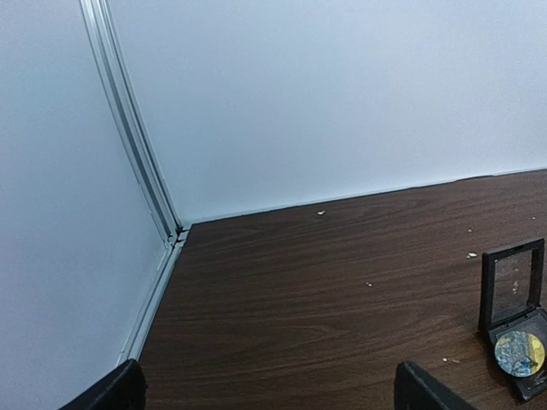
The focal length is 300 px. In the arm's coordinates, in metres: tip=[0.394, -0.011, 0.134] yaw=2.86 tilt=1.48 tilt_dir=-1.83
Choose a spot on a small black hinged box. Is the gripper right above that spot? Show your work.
Small black hinged box: at (512, 314)
Where the gripper would land: below the image
Offset right in the image ~ 0.191 m
Offset up in the image ~ 0.077 m
Image right, in the arm's axes = (cos(yaw), sin(yaw)) = (cos(2.86), sin(2.86)) = (-0.961, 0.278)
Image up, in the arm's axes = (-sin(yaw), cos(yaw)) = (-0.278, -0.961)
Move = offset right * image right + offset up * image up = 0.191 * (-0.961, 0.278) + 0.077 * (-0.278, -0.961) = (-0.205, -0.021) m
Target = tip + move = (0.394, -0.011) + (-0.205, -0.021) = (0.189, -0.032) m
Distance to move = sqrt((-0.205)**2 + (-0.021)**2) = 0.206 m
Lined up (within 0.02 m)? 0.206 >= 0.02, so no
